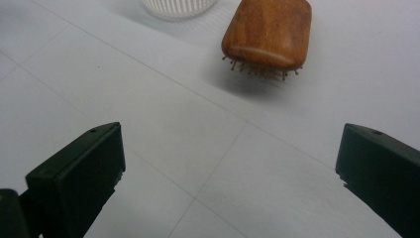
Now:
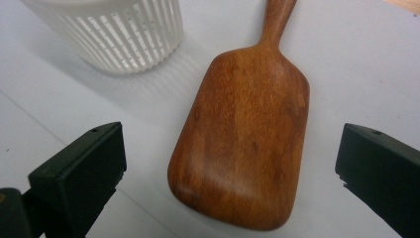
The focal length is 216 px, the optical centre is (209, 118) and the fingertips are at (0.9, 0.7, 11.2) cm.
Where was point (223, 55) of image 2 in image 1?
out of view
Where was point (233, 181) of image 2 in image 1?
[265, 39]
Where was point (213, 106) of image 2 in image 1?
[248, 12]
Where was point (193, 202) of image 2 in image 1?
[241, 52]
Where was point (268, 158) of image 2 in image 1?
[287, 30]
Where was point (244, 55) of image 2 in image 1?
out of view
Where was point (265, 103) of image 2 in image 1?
[282, 8]
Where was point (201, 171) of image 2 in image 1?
[245, 36]
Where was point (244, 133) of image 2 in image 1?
[270, 20]
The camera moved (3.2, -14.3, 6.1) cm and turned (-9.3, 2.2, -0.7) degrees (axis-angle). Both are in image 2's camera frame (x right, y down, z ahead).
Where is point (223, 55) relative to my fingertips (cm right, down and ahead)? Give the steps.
In image 1: out of view, so can't triangulate
Depth by eye ~ 17.6 cm
Right of the camera = (x - centre x) * depth / focal length = (223 - 209) * 17.6 / 216 = 1.1 cm
Down from the camera = (y - centre y) * depth / focal length = (55 - 118) * 17.6 / 216 = -5.1 cm
From the fingertips = (right, down, depth) - fingertips = (1.1, -5.1, 17.6) - (0.9, 0.7, 11.2) = (0.2, -5.8, 6.4) cm
Would the fingertips close on that exact spot? no
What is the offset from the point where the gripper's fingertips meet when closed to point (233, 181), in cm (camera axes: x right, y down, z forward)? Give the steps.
In image 1: (265, 39)
Lens distortion: small
Corrected for the turn = (265, 39) rotated by (9.3, -2.2, 0.7) degrees = (261, -2)
Shift in y = -2 - 181 = -183 px
Pixels from centre = -2 - 118 = -120 px
Depth = (focal length * move down - pixels from centre * move ahead) / shift = (216 * (-14.3) - (-120) * 6.1) / (-183) = (-3088.8 - (-732)) / (-183) = -2356.8 / (-183) = 12.9 cm
Right of the camera = (x - centre x) * depth / focal length = (233 - 209) * 12.9 / 216 = 1.4 cm
Down from the camera = (y - centre y) * depth / focal length = (181 - 118) * 12.9 / 216 = 3.8 cm
From the fingertips = (right, down, depth) - fingertips = (1.4, 3.8, 12.9) - (0.9, 0.7, 11.2) = (0.5, 3.1, 1.7) cm
Would the fingertips close on that exact spot? no
